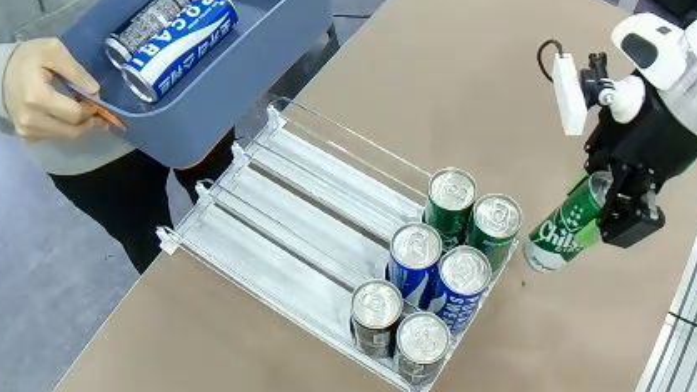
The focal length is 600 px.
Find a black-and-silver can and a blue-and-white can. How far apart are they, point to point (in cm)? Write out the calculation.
Black-and-silver can: at (377, 309), depth ~ 58.1 cm
Blue-and-white can: at (462, 284), depth ~ 57.4 cm
Gap across the image ~ 8.6 cm
Depth gap = 58.1 - 57.4 = 0.7 cm
Straight-line distance = sqrt(gap across the image**2 + depth gap**2) = sqrt(8.6**2 + 0.7**2) = 8.6 cm
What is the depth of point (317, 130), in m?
0.823
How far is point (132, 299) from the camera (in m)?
0.713
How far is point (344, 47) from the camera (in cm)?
89.3
